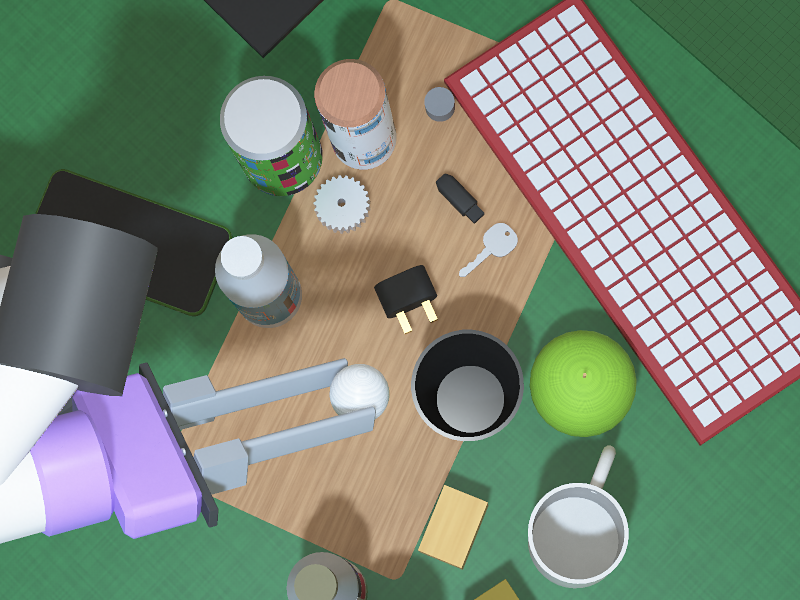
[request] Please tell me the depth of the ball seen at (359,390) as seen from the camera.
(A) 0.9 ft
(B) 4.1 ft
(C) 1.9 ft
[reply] B
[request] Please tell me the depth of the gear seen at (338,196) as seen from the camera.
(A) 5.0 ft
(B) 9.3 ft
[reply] A
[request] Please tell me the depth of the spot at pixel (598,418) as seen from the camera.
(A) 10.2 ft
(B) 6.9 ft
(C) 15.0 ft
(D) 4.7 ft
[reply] D
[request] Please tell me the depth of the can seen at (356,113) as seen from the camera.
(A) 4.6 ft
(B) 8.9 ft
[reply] A
